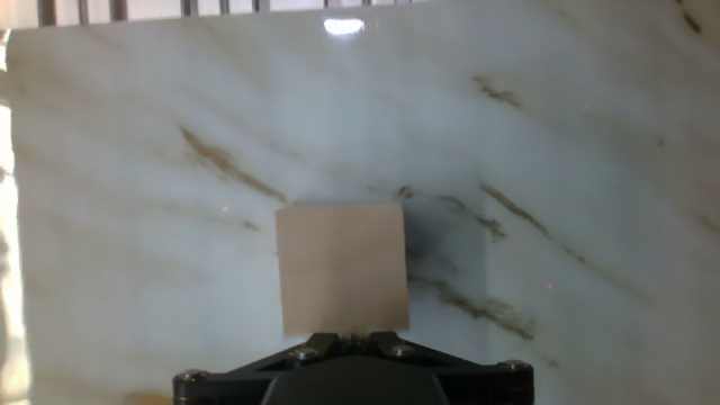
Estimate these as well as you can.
The estimated depth of the surface at (204,331) from the camera is twenty-three centimetres.
The estimated depth of the surface at (181,72) from the camera is twenty-three centimetres.
The estimated depth of the surface at (253,269) from the camera is twenty-three centimetres.
The estimated depth of the surface at (133,75) from the camera is twenty-three centimetres.
The estimated depth of the surface at (621,377) from the camera is twenty-three centimetres.
